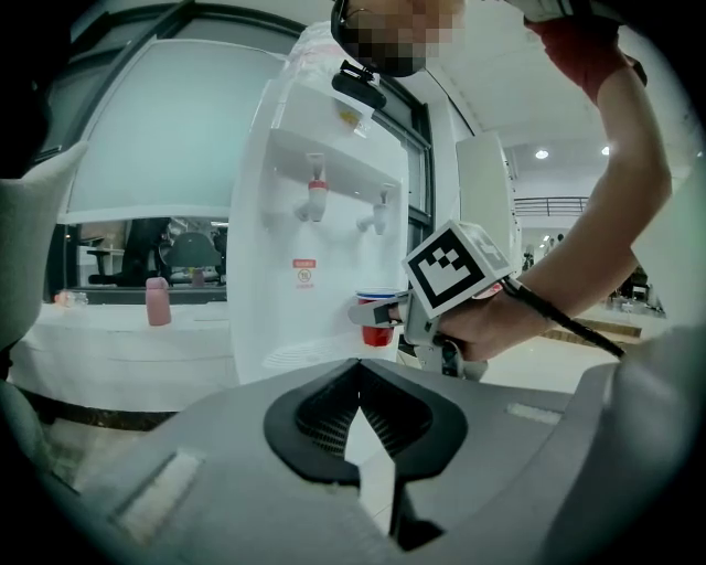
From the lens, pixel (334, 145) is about 195 millimeters away.
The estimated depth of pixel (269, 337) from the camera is 195 millimeters.
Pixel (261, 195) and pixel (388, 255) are 235 millimeters apart.
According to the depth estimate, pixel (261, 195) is 168 millimeters from the camera.
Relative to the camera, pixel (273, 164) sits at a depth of 174 millimeters.
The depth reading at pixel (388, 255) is 317 millimeters.
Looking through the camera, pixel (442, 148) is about 1308 millimeters away.
